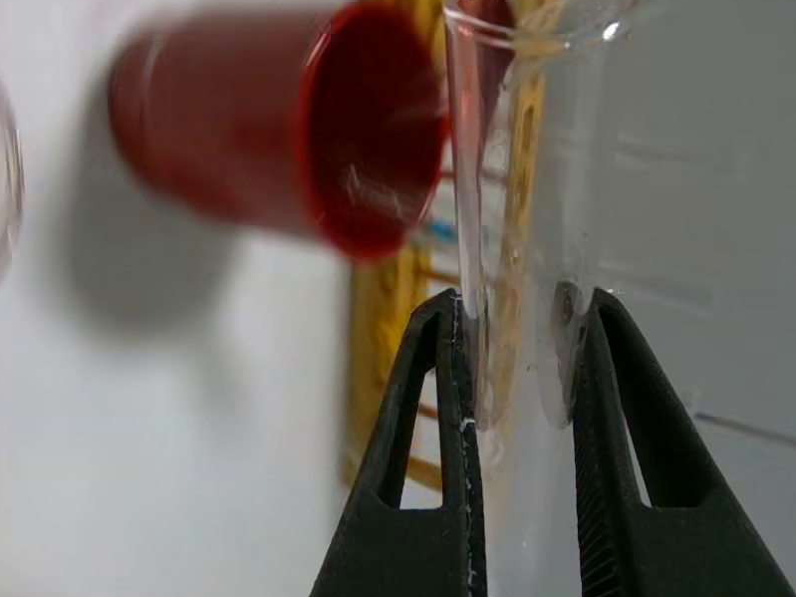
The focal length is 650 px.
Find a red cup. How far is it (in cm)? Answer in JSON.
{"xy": [279, 118], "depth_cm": 17.4}
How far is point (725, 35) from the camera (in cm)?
44.0
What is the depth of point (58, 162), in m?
0.205
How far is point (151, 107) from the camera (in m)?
0.203
